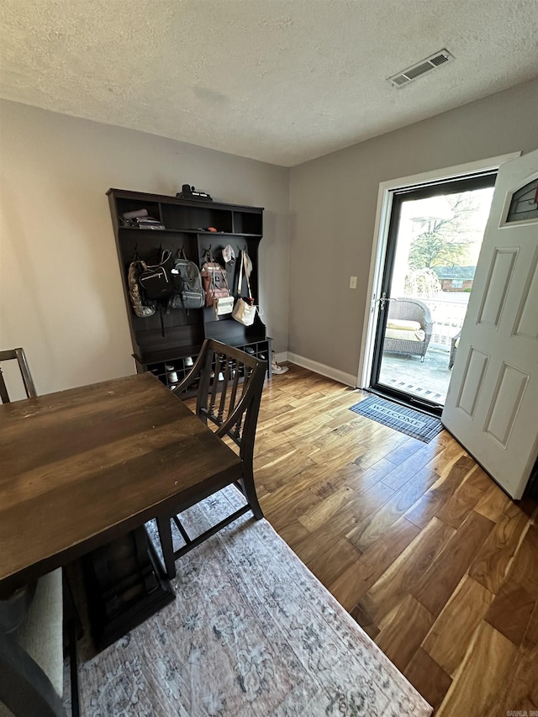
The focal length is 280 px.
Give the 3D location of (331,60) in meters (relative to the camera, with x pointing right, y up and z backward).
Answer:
(0.35, 1.66, -1.58)

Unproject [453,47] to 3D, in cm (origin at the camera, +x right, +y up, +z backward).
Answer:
(96, 162, -148)

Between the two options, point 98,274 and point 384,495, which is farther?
point 98,274

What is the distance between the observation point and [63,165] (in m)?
2.19

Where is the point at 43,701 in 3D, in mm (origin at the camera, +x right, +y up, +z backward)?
(-458, -696, -577)

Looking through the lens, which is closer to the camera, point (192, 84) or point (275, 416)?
point (192, 84)

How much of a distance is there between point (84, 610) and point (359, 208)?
134 inches

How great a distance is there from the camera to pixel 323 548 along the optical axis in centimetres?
141

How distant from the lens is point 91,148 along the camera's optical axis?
89.1 inches

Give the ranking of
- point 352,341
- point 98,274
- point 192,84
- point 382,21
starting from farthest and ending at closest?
point 352,341
point 98,274
point 192,84
point 382,21

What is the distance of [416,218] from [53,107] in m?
3.22

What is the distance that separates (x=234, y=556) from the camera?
1.35m

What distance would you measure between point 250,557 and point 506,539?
4.31ft

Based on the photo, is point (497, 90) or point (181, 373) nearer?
point (497, 90)

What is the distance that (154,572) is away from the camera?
46.4 inches

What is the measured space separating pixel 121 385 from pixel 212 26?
1790 millimetres

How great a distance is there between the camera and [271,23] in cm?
134

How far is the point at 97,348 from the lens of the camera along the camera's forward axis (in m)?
2.64

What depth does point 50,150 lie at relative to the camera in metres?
2.13

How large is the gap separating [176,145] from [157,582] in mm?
3234

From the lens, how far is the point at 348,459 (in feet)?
6.69

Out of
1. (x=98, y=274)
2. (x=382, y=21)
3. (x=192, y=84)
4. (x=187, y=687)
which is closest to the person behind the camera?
(x=187, y=687)

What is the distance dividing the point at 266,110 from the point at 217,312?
167cm
